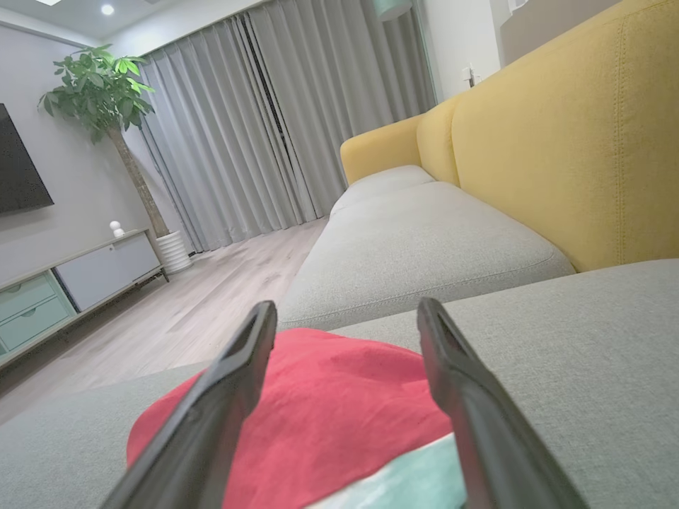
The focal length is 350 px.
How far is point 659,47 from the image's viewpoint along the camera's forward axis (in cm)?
43.0

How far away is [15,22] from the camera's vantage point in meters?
2.57

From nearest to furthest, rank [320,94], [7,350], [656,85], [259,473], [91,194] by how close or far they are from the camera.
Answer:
1. [259,473]
2. [656,85]
3. [7,350]
4. [91,194]
5. [320,94]

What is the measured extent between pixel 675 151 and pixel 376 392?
544mm

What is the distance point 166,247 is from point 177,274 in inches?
10.23

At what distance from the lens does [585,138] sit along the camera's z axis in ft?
1.70

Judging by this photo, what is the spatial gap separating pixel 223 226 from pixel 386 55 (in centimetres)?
235.7

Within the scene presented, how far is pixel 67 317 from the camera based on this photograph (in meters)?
2.05

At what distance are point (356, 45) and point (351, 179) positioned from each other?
1.38 meters

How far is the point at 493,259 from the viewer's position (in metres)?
0.61

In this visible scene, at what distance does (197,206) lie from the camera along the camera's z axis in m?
3.88

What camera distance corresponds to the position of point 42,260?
232.9 centimetres

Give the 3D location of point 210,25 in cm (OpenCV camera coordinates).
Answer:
(-119.8, -212.2, 336.9)

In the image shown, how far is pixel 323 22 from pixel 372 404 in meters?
3.78

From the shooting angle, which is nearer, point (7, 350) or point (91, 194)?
point (7, 350)

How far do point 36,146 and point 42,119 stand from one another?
252 mm

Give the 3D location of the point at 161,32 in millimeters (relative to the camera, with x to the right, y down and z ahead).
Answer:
(-1661, -2077, 3373)

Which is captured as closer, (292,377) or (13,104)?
(292,377)

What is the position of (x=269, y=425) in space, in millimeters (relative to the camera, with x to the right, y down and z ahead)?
(-37, 91, 178)

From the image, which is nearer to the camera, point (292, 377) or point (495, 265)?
point (292, 377)

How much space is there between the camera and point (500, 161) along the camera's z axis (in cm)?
90.8

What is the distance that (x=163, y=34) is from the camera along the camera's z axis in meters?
3.38

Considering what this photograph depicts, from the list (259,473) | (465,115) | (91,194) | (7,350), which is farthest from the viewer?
(91,194)
